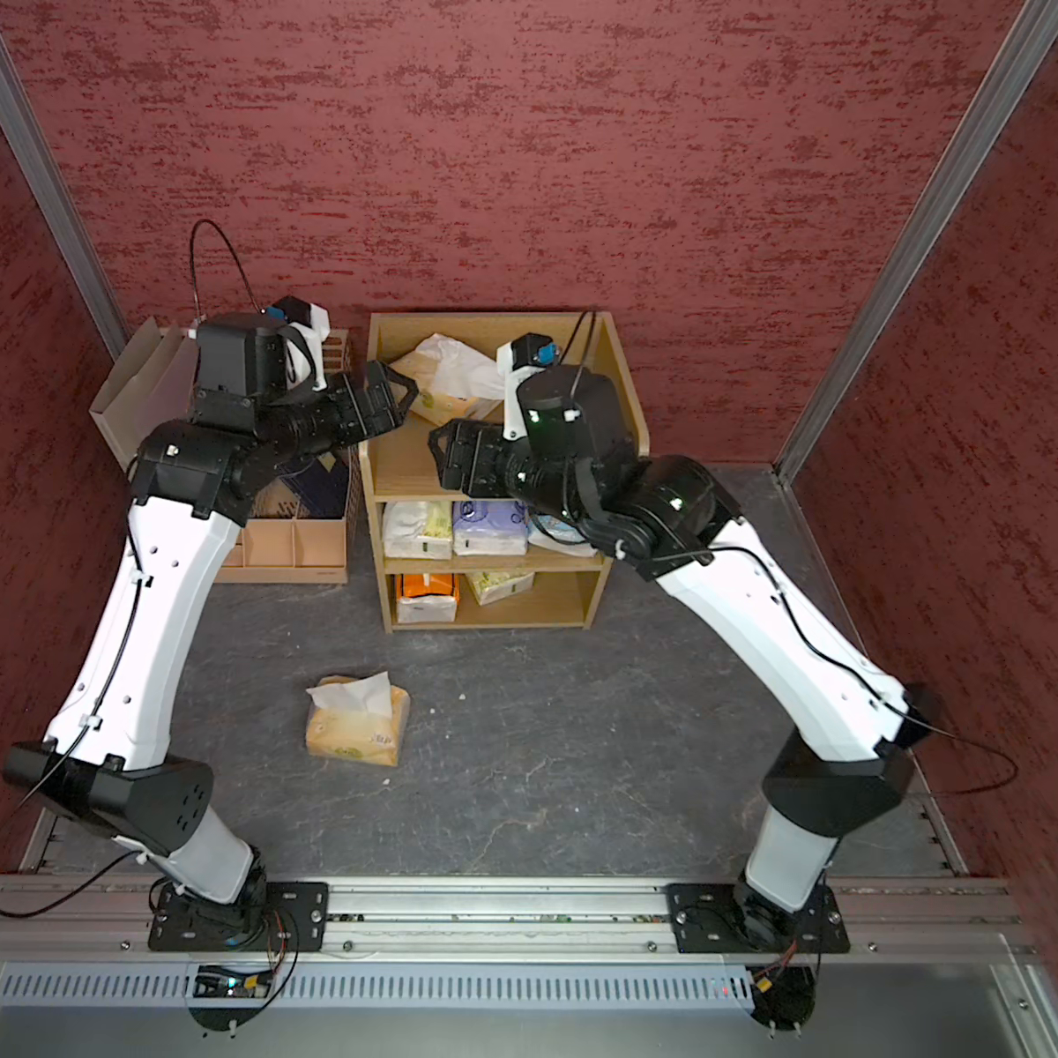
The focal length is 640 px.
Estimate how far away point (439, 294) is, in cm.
99.4
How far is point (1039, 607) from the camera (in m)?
0.734
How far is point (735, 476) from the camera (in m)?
1.228
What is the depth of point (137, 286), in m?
0.990
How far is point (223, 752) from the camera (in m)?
0.884
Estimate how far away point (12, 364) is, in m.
0.818
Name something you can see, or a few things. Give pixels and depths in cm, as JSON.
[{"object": "orange white tissue box", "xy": [424, 599], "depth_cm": 94.5}, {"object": "dark blue book", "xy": [319, 495], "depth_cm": 106.4}, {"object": "small green yellow tissue pack", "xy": [508, 584], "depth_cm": 98.9}, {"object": "grey cardboard folder", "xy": [109, 412], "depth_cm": 86.9}]
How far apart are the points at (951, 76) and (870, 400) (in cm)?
43.8
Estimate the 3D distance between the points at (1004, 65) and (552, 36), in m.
0.533
